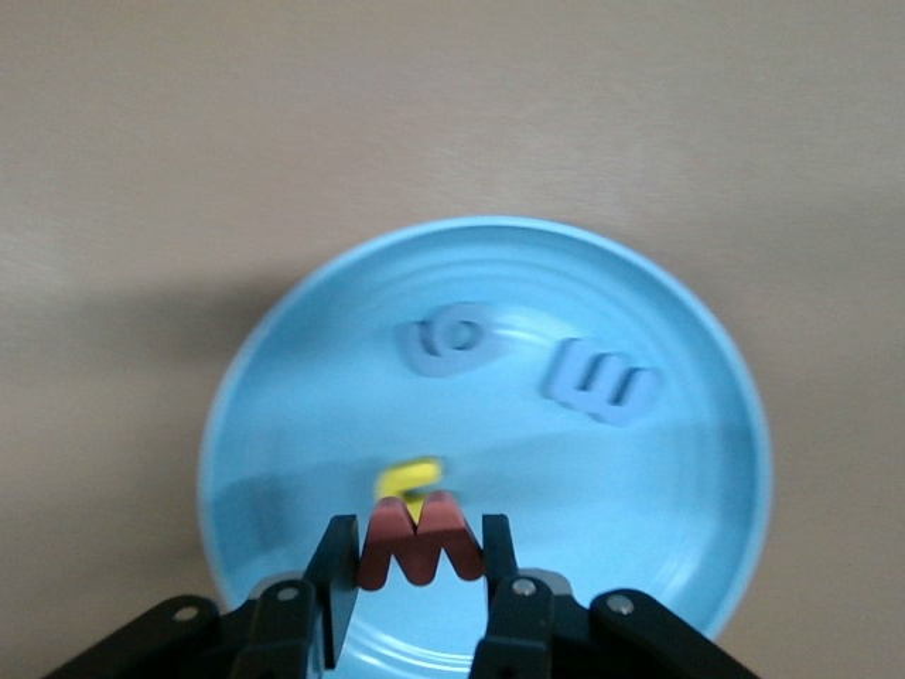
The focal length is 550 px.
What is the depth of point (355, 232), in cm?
19.6
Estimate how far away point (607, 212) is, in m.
0.20
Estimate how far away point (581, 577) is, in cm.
21.4
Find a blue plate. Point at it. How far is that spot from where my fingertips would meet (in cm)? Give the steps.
Where the fingertips would meet: at (419, 541), depth ≈ 16.4 cm
Blue plate: at (516, 350), depth ≈ 20.0 cm
Ahead = object depth - fingertip depth = 20.0 - 16.4 = 3.6 cm
Right of the fingertips ≈ 3.3 cm
Down from the fingertips ≈ -5.7 cm
Total distance = √(ahead² + right² + down²) = √(3.6² + 3.3² + (-5.7)²) = 7.5 cm
